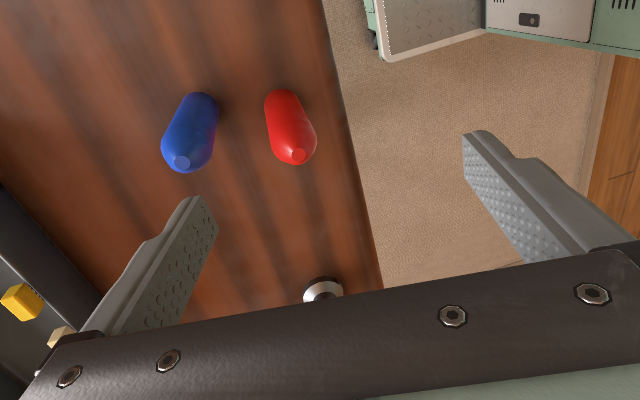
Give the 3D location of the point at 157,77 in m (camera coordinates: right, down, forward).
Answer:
(-0.114, -0.086, 0.247)

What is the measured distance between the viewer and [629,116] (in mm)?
1318

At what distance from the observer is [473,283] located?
0.061 metres

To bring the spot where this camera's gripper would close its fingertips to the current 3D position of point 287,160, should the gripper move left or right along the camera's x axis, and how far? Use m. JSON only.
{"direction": "left", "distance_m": 0.023}

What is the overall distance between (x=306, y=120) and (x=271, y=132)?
0.022 metres

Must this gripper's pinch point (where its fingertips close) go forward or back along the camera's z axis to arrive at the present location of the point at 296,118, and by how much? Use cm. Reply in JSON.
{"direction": "forward", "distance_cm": 5.3}

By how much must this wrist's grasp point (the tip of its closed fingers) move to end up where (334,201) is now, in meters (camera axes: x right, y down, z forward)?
(0.009, 0.008, 0.174)

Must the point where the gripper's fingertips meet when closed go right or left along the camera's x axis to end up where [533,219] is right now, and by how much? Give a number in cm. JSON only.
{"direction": "right", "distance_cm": 5.1}

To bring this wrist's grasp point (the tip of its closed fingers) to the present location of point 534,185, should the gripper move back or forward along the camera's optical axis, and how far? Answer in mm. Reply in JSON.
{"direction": "back", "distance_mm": 54}

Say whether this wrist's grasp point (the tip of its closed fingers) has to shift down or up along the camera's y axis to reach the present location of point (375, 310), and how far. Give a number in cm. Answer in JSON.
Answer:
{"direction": "down", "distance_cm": 2.6}

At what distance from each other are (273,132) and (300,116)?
20 mm

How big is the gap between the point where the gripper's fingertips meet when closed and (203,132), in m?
0.088

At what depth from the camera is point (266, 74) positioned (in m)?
0.259

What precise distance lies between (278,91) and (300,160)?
8.8 centimetres

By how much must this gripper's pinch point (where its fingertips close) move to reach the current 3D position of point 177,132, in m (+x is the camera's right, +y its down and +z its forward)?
(-0.081, -0.030, 0.037)

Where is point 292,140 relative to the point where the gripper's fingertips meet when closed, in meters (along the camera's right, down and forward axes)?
(-0.019, -0.026, 0.041)

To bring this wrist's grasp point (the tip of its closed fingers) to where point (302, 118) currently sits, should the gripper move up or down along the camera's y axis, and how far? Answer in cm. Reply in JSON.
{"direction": "up", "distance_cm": 4.2}

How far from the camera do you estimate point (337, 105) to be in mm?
283

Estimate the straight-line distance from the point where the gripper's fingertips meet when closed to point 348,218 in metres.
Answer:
0.190

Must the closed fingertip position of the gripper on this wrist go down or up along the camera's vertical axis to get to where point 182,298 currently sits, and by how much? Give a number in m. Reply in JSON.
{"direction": "down", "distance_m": 0.041}
